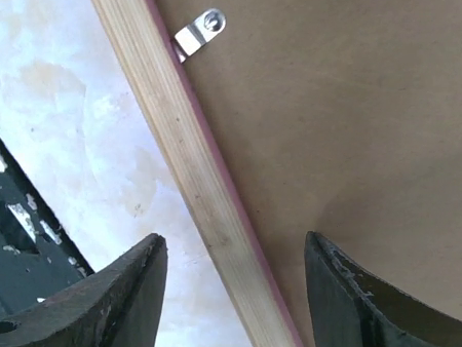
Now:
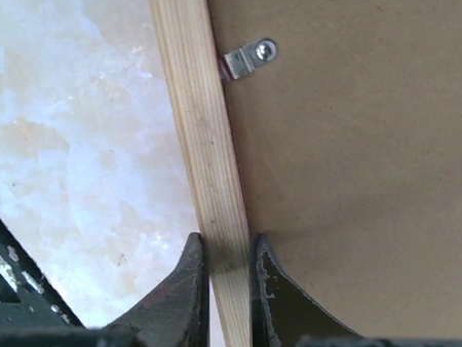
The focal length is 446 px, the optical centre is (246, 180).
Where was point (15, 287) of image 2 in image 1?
[34, 237]
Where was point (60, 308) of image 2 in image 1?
[77, 260]
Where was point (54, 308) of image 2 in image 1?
[72, 260]
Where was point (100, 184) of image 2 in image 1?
[116, 129]
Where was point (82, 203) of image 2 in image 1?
[99, 149]
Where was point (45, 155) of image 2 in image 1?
[62, 98]
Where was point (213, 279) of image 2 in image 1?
on the gripper
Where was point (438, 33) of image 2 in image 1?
out of view
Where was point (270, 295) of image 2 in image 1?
on the gripper
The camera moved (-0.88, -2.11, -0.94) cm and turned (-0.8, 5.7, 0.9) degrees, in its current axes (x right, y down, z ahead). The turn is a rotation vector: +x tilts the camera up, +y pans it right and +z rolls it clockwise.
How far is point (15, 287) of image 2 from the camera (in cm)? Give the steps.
Match in image 1: (34, 237)
Lens distortion: small
With the camera's turn undone = (34, 237) rotated by (0.8, -5.7, -0.9) degrees = (-22, 237)
Disparity in y = 237 − 287 = -50 px
Pixels from centre = 237 − 180 = 57 px
Depth = (focal length × move down − pixels from centre × move ahead) ÷ disparity = (446 × (-2.11) − 57 × (-0.94)) ÷ (-50) = (-941.06 − (-53.58)) ÷ (-50) = -887.48 ÷ (-50) = 17.7 cm
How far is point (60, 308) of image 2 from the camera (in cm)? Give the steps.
Match in image 1: (77, 260)
Lens distortion: small
With the camera's turn undone = (77, 260) rotated by (0.8, -5.7, -0.9) degrees = (26, 260)
Disparity in y = 260 − 308 = -48 px
Pixels from centre = 260 − 180 = 80 px
Depth = (focal length × move down − pixels from centre × move ahead) ÷ disparity = (446 × (-2.11) − 80 × (-0.94)) ÷ (-48) = (-941.06 − (-75.2)) ÷ (-48) = -865.86 ÷ (-48) = 18.0 cm
